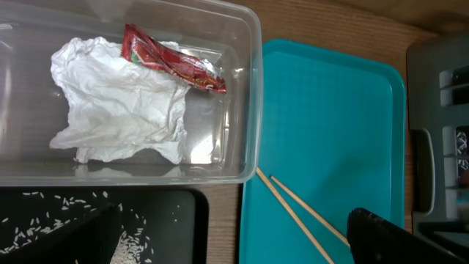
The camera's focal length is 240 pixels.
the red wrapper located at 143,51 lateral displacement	Left: 11 cm.
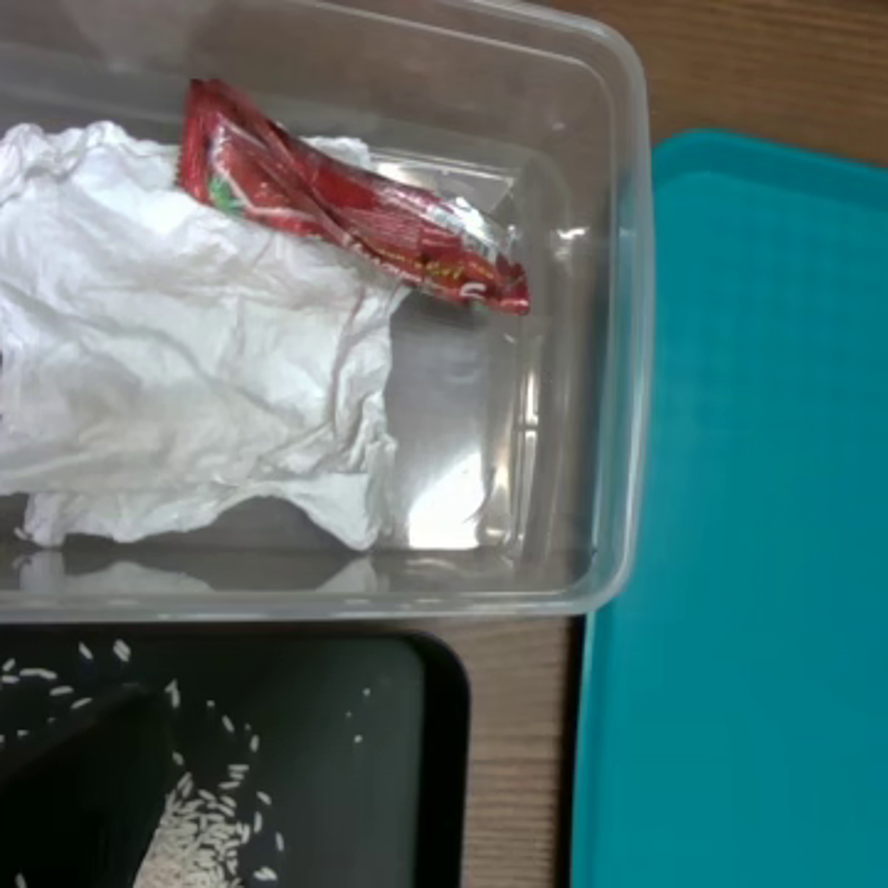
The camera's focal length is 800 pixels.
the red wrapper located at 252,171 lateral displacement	Left: 11 cm.
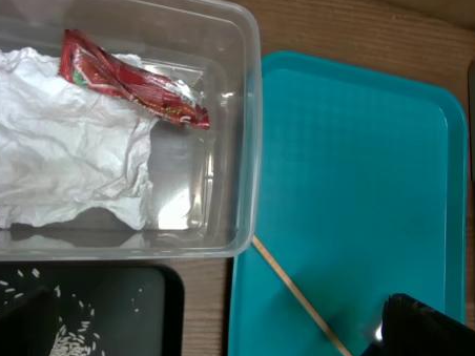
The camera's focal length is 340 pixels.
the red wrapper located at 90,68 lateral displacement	Left: 11 cm.
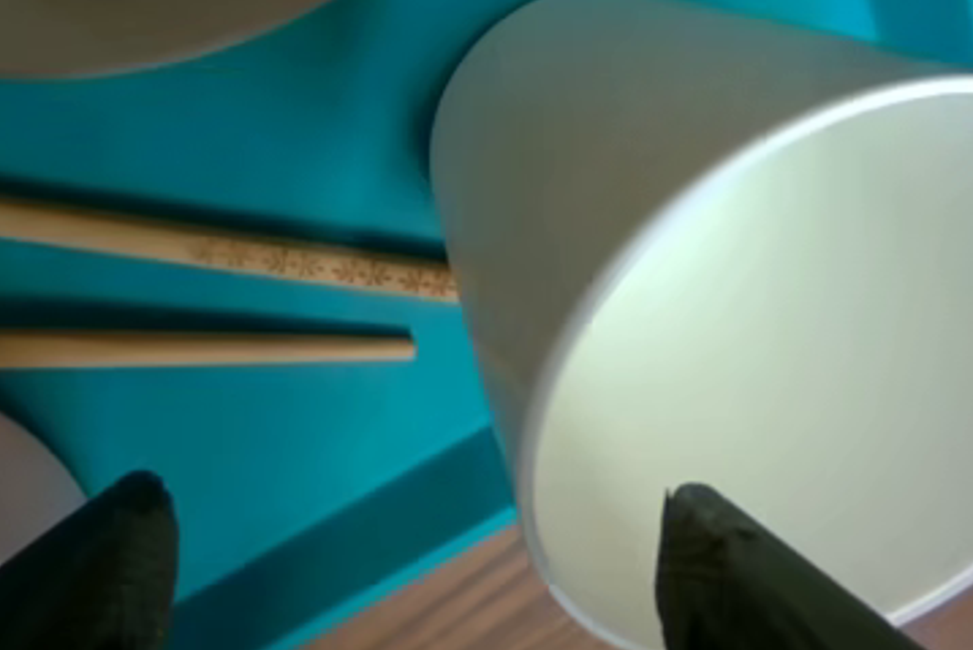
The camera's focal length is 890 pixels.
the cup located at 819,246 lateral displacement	Right: 6 cm.
